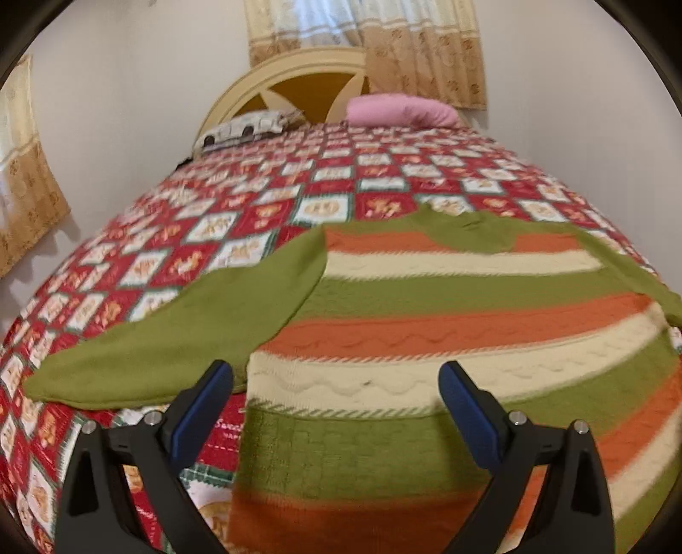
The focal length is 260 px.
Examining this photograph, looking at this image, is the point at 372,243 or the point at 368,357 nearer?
the point at 368,357

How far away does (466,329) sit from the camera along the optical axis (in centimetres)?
16.7

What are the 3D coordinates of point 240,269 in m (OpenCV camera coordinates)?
(-0.095, -0.023, 0.257)

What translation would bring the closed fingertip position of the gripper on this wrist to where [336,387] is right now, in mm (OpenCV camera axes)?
(2, 21, 15)

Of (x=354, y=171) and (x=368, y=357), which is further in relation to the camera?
(x=354, y=171)

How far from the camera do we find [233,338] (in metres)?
0.185

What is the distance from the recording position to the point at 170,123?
1354 mm

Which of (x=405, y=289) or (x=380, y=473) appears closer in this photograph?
(x=380, y=473)

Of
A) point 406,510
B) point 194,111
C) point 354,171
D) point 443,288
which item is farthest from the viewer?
point 194,111

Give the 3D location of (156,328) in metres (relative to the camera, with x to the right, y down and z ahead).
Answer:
(-0.172, 0.036, 0.212)

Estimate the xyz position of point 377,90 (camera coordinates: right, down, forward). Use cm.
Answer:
(26.7, -119.6, 119.7)

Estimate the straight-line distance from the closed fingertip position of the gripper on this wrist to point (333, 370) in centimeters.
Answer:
2.7

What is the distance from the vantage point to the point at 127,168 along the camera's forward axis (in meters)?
1.305

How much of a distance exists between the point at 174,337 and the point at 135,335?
0.065 metres

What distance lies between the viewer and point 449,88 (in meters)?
1.106

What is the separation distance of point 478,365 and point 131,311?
36.3 centimetres

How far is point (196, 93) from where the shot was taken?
48.42 inches

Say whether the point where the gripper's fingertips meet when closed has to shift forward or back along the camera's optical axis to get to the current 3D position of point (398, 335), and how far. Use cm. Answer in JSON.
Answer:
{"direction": "forward", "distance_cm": 4.1}

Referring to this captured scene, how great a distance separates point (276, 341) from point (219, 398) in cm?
8.4

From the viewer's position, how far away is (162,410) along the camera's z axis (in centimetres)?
14.7

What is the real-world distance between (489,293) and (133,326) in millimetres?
355

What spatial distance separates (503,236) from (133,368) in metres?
0.412

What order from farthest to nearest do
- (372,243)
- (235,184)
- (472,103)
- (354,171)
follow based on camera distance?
1. (472,103)
2. (235,184)
3. (354,171)
4. (372,243)

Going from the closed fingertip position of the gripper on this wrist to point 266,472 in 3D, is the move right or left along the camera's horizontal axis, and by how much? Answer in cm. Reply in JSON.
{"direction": "left", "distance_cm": 3.3}

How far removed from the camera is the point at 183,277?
11.44 inches

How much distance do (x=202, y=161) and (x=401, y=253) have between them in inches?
48.77

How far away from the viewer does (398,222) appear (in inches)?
11.60
